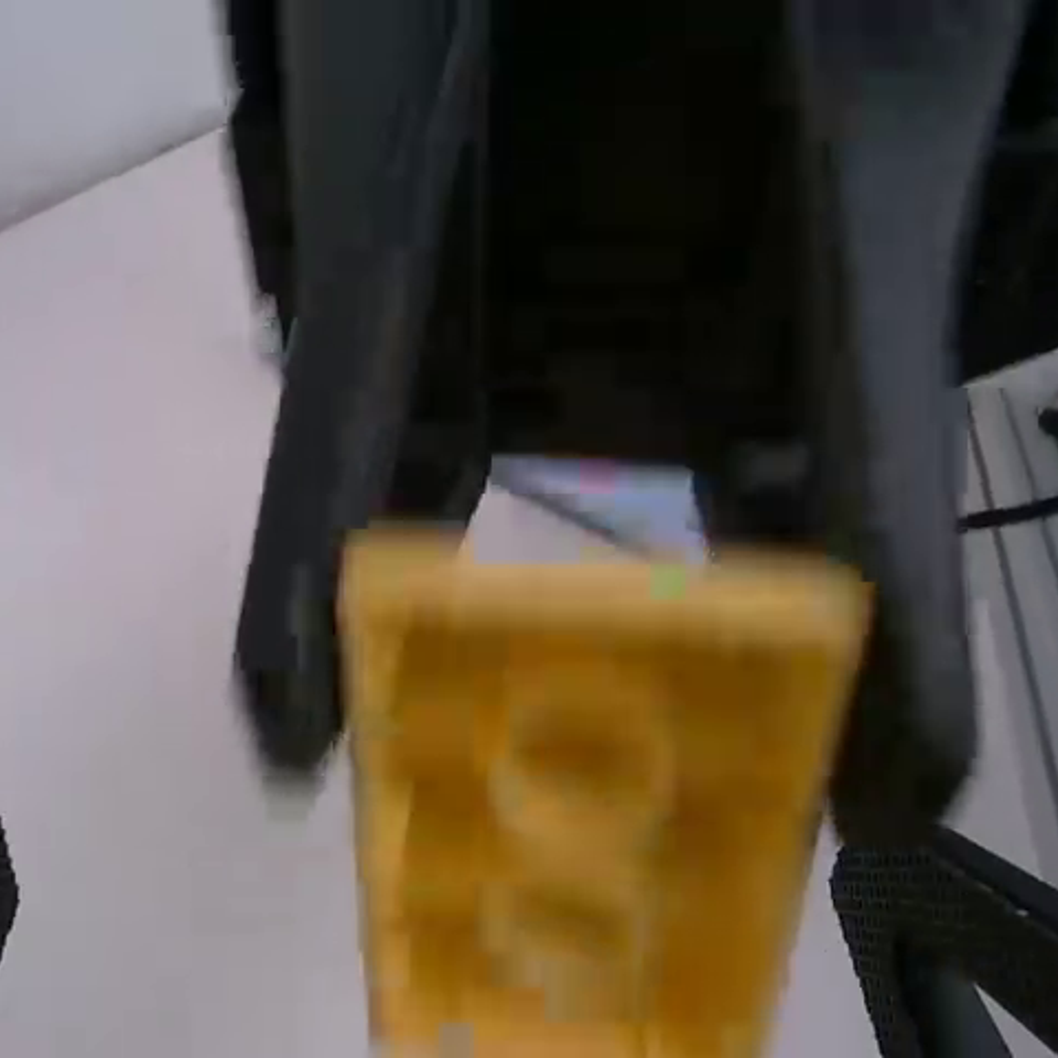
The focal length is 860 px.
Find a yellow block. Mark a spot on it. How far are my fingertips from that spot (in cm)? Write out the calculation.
Where the fingertips would meet: pixel (426, 849), depth ~ 9.5 cm
Yellow block: pixel (594, 816), depth ~ 5.7 cm
Ahead = object depth - fingertip depth = 5.7 - 9.5 = -3.8 cm
Right of the fingertips ~ 1.1 cm
Down from the fingertips ~ -1.6 cm
Straight-line distance = sqrt(ahead**2 + right**2 + down**2) = sqrt((-3.8)**2 + 1.1**2 + (-1.6)**2) = 4.3 cm
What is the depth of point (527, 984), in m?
0.065
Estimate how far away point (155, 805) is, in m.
0.313
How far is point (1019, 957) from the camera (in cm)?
6.7
